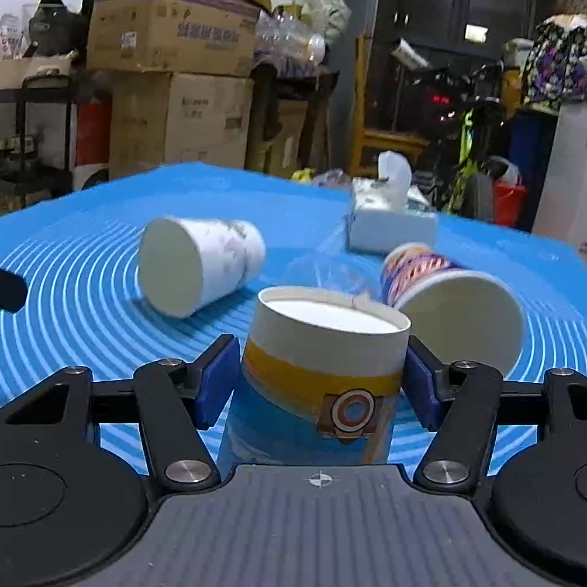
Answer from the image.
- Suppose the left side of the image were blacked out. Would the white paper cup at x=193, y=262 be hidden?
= yes
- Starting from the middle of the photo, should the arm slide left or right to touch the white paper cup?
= left
